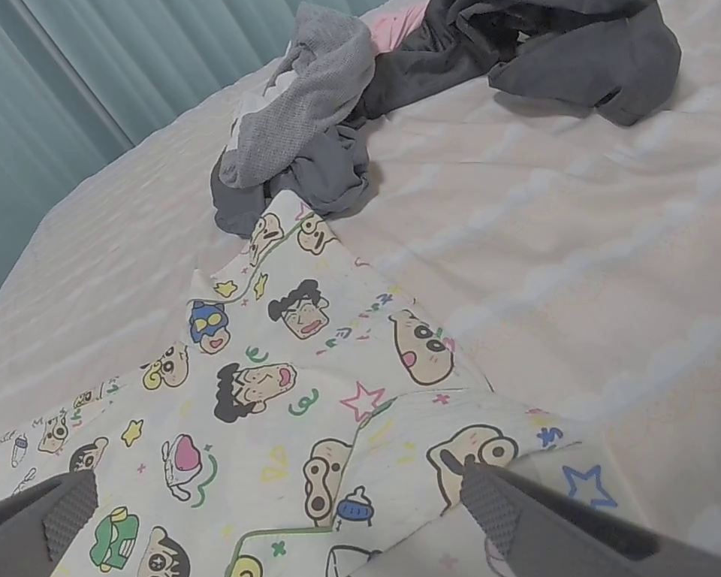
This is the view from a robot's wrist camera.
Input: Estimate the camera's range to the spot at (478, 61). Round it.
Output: 43 cm or so.
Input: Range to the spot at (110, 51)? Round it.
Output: Depth: 100 cm.
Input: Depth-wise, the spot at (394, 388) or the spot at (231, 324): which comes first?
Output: Closer: the spot at (394, 388)
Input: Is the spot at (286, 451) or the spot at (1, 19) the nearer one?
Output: The spot at (286, 451) is the nearer one.
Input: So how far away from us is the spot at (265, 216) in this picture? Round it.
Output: Its depth is about 33 cm.
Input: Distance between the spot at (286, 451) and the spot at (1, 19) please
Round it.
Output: It's about 159 cm.
